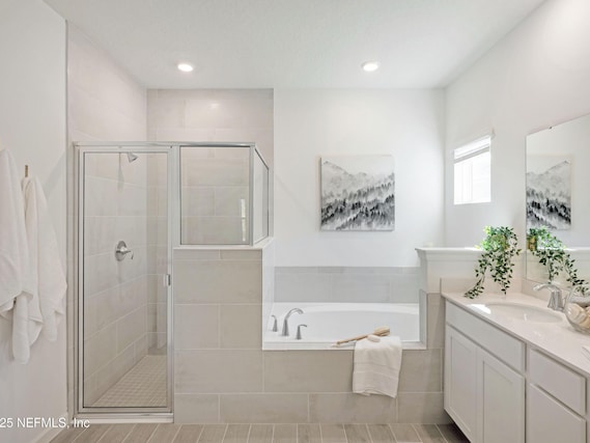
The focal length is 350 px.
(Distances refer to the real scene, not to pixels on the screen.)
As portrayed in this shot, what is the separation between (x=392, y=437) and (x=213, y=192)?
6.24 ft

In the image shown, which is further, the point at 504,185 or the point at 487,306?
the point at 504,185

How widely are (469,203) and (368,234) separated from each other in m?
0.94

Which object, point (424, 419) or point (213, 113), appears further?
point (213, 113)

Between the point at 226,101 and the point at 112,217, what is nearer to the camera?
the point at 112,217

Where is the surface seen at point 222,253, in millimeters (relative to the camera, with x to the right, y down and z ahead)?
(-467, 207, 2309)

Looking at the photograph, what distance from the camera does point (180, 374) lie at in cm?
233

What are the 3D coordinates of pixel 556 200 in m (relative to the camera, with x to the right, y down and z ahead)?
(1.48, -0.12, 1.95)

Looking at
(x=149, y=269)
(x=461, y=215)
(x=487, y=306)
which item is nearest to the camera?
(x=487, y=306)

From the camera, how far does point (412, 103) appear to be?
342cm

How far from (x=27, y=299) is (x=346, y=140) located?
2.73 m

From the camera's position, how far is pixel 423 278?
7.70ft

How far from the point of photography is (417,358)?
7.51 ft

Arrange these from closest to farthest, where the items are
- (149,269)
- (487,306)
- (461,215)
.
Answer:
(487,306), (149,269), (461,215)

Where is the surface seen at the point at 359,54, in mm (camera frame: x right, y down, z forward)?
(497, -1287, 2713)

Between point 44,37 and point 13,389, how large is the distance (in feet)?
6.51

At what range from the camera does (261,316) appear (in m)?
2.31

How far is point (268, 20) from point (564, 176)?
199 centimetres

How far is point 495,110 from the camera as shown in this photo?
8.44 feet

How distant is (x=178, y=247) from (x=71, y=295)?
0.78 metres

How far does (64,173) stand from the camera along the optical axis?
2.34 metres

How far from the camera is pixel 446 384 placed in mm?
2232

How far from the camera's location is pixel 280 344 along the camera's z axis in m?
2.34
